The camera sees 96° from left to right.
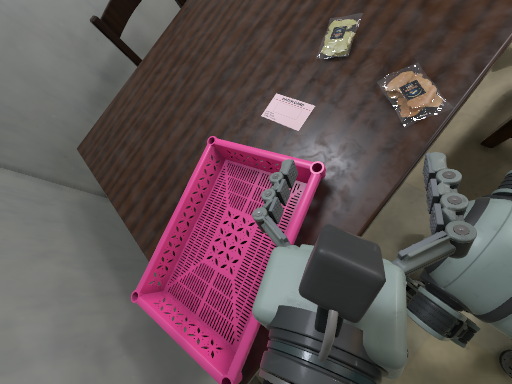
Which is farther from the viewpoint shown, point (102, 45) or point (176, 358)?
point (102, 45)

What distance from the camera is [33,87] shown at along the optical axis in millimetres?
1172

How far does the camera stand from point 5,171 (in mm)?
1245

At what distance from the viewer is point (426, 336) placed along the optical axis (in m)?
0.914

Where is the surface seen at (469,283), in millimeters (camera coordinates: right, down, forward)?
(434, 186, 466)

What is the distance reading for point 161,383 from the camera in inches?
31.85

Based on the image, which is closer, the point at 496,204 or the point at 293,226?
the point at 293,226

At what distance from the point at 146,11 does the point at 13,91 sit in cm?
80.9

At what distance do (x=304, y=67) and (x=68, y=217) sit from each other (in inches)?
55.46

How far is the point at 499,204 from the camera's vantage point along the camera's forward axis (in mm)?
490

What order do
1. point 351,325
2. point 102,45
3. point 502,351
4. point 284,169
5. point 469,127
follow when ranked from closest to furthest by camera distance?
point 351,325 → point 284,169 → point 502,351 → point 469,127 → point 102,45

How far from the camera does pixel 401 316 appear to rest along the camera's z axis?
0.114 metres

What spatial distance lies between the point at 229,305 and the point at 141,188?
0.483 meters

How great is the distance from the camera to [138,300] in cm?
53.9

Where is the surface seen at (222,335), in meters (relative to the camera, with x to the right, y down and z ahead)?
(-0.072, 0.307, 0.490)

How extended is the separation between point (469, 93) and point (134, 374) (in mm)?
1197

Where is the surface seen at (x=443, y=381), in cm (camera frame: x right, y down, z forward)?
(70.1, 70.9, 85.7)

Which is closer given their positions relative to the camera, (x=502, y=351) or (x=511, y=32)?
(x=511, y=32)

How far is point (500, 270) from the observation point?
43.8cm

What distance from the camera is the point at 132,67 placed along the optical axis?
1.420 metres

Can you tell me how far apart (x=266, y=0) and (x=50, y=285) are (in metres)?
1.283

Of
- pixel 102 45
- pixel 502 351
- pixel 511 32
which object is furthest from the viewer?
pixel 102 45

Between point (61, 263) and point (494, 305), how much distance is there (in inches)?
54.80
